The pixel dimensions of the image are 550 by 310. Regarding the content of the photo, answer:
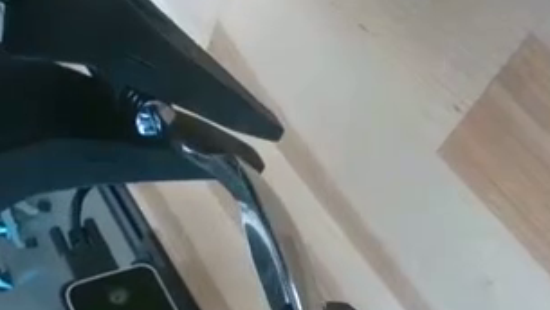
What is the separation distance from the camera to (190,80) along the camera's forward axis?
0.133 m

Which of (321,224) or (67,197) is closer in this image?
(321,224)

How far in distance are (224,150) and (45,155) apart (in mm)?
43

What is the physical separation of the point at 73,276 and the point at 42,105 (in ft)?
0.482

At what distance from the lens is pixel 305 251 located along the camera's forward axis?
0.659 feet

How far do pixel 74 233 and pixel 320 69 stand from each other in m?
0.159

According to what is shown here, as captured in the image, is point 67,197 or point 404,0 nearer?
point 404,0

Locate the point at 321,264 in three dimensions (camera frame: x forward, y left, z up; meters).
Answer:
(0.195, -0.016, -0.037)

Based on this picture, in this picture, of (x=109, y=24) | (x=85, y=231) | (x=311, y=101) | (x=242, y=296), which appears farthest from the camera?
(x=85, y=231)

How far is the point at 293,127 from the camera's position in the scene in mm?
198

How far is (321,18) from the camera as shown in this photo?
0.600ft

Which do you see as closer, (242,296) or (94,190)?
(242,296)

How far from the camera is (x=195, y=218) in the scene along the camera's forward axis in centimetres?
25.3

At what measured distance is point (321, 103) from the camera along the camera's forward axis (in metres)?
0.187

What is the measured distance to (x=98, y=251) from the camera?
27.4 centimetres

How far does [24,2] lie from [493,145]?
0.353ft

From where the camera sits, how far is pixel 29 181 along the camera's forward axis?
4.90 inches

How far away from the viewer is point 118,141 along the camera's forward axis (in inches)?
5.22

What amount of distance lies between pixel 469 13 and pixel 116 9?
8.3cm

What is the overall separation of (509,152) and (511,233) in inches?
0.78

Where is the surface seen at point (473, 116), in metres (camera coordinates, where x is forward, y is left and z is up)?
(0.148, -0.049, 0.009)

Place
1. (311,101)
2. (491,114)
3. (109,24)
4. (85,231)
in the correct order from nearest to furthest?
(109,24), (491,114), (311,101), (85,231)

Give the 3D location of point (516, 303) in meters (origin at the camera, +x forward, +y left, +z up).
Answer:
(0.143, -0.060, -0.037)
